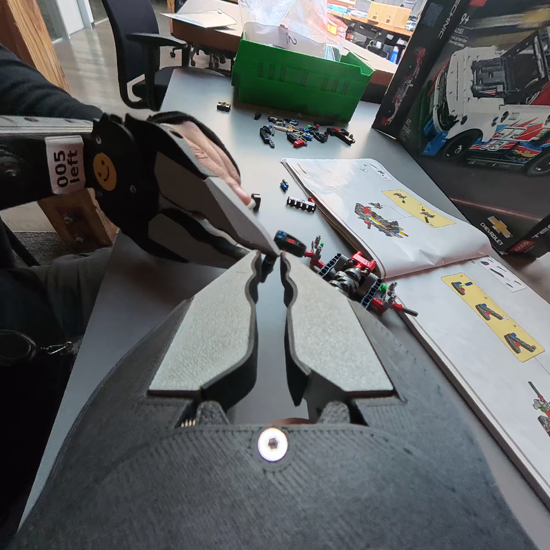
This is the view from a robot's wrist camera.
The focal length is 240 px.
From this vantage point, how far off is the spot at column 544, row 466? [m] 0.167 m.
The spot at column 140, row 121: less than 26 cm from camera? Yep.
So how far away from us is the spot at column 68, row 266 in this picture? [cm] 33.5 cm.
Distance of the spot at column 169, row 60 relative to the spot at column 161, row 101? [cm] 264.7 cm.
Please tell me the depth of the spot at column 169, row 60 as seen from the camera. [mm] 3001 mm.
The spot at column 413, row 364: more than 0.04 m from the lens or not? Yep.
